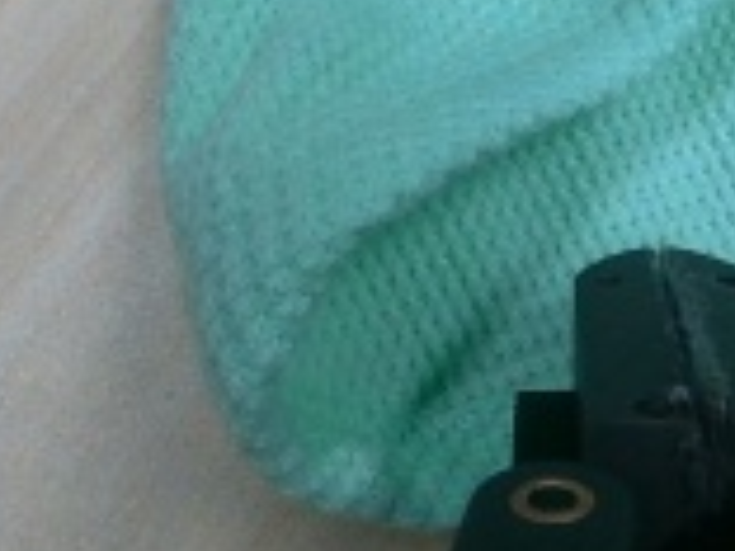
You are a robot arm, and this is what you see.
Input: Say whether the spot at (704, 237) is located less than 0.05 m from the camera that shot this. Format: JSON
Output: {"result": false}
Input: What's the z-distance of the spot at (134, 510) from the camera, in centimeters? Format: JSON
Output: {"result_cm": 11.2}
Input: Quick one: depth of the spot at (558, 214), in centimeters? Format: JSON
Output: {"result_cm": 9.7}
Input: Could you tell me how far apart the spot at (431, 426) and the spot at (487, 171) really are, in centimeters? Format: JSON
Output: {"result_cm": 2.5}
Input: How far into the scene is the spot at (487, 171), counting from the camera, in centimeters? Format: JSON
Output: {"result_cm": 9.8}
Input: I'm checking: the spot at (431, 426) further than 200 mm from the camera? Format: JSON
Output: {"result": false}
